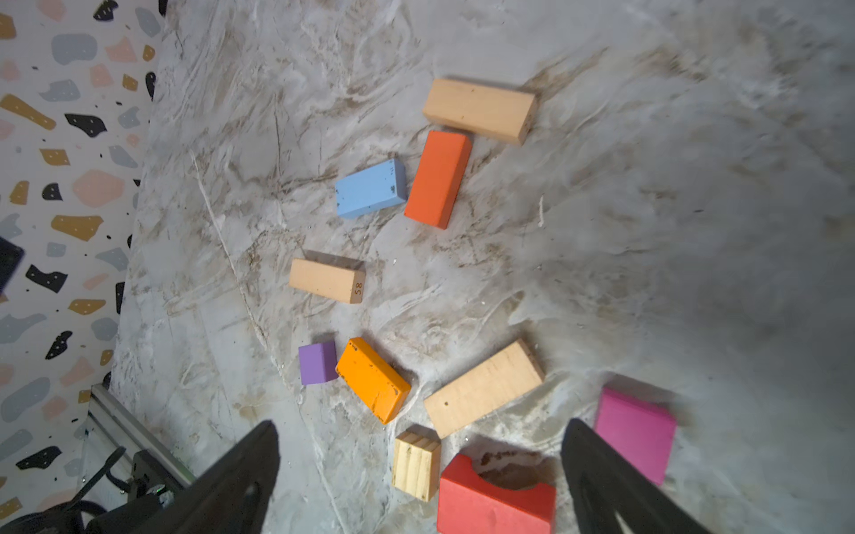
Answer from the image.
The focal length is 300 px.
Laying a cloth over one half of the frame, left or right, which half leaves the magenta block @ column 637, row 425 covered?
right
If a scanner moves across this frame left to right, which of the orange block @ column 443, row 162 or the magenta block @ column 637, row 425 gets scanned earlier?
the orange block
Put a dot at the midpoint of the purple cube @ column 316, row 354 and the red block @ column 479, row 508: is the purple cube @ column 316, row 354 to the dot's left or right?
left
